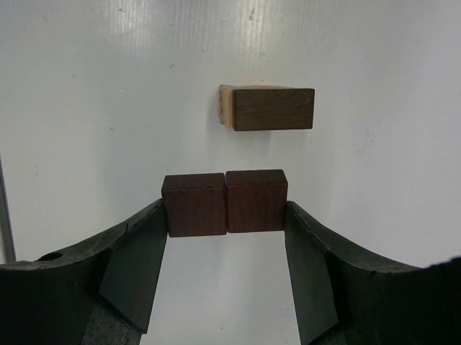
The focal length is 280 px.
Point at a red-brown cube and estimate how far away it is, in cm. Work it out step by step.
Position in the image: (256, 192)
Endpoints: (255, 171), (258, 231)
Apparent size = √((258 - 255)² + (231 - 171)²) = 60 px
Real size ≈ 3.0 cm
Depth = focal length × real size / apparent size = 280 × 3.0 / 60 = 14.0 cm
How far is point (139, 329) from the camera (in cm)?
10.4
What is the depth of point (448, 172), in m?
0.34
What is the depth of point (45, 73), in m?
0.26
